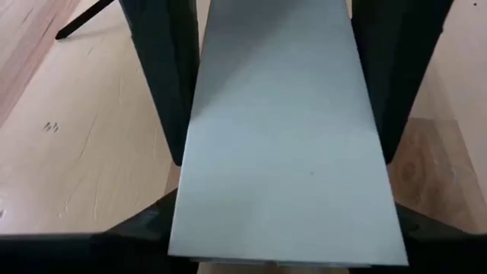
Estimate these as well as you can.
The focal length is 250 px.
The arm's lateral step to align the jaws with the thin black strip @ (84, 18) is 0.109 metres to the left.
The vertical component of the thin black strip @ (84, 18)'s offset from the gripper axis, in the wrist image, is 0.074 metres up.
Ignoring sideways offset, the thin black strip @ (84, 18) is ahead of the fingertips along the gripper's pointing direction by 0.068 metres.
